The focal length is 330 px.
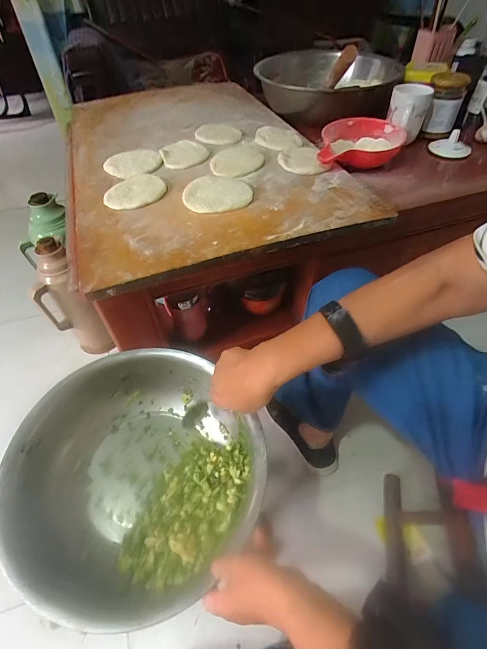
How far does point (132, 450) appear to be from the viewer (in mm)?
525

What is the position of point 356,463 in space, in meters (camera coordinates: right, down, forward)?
(0.277, 0.339, 0.804)

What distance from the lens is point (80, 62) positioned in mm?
1104

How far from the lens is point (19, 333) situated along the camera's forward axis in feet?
3.727

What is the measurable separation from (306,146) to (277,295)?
338 millimetres

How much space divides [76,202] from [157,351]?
1.067 ft

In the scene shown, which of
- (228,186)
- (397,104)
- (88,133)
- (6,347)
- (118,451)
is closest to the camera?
(118,451)

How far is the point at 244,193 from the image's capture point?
57.9cm

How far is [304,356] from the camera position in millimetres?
350

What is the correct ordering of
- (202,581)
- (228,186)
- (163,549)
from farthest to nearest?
1. (228,186)
2. (163,549)
3. (202,581)

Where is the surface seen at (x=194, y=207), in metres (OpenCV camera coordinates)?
(-0.084, -0.200, 0.560)

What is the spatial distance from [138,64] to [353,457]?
175.2cm

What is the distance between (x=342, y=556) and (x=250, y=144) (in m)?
0.893

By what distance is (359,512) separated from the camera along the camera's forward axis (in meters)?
0.733

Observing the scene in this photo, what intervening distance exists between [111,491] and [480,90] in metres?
1.085

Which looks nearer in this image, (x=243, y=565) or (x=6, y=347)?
(x=243, y=565)

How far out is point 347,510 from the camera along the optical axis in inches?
29.10

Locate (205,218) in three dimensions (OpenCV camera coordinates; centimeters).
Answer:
(-6.3, -17.7, 54.7)

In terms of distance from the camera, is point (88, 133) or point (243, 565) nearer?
point (243, 565)

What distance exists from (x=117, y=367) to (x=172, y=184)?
35.3 cm

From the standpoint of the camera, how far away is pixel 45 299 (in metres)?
0.812

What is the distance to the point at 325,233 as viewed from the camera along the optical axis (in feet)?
1.727

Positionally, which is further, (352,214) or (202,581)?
(352,214)
